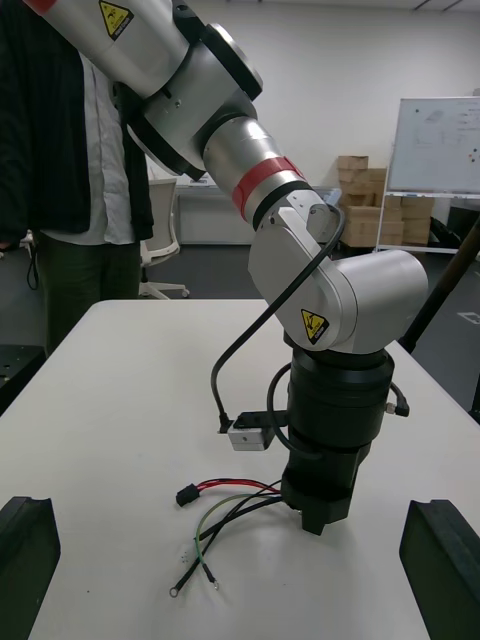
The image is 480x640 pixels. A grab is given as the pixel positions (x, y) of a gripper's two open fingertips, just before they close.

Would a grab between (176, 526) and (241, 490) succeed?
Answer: No

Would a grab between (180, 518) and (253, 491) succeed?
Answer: No

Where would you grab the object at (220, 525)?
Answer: [[170, 500], [238, 531]]

